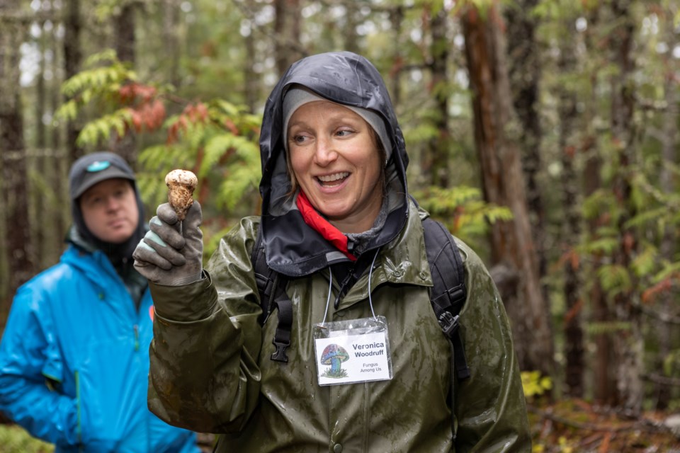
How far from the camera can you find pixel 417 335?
2.23 meters

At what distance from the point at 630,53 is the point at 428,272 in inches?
228

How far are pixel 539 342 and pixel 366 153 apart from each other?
15.4 feet

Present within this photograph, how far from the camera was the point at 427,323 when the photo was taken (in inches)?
88.2

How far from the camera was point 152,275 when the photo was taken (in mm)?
1876

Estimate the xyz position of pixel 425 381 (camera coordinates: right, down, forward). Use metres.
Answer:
(0.31, 0.57, 2.21)

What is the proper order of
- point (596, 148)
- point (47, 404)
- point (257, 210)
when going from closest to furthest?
point (47, 404), point (257, 210), point (596, 148)

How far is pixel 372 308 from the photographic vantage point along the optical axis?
7.34 feet

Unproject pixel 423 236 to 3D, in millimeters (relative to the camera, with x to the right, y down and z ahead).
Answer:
(338, 38, 2441)

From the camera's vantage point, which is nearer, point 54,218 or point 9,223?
point 9,223

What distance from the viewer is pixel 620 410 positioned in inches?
233

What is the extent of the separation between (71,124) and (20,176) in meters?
1.63

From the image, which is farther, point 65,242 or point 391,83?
point 391,83

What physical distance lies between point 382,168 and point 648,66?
6.17 metres

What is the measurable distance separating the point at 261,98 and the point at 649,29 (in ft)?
41.0

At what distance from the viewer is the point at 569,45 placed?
14.0 meters

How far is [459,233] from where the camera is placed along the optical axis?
5504mm

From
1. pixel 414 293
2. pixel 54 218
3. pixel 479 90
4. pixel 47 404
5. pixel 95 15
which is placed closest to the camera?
pixel 414 293

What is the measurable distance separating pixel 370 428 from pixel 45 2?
19568mm

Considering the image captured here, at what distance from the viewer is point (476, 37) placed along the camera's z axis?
6230 mm

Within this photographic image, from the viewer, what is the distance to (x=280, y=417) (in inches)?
86.3

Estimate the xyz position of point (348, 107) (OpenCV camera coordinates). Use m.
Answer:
(0.03, -0.46, 2.33)

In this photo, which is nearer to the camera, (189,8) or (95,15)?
(95,15)
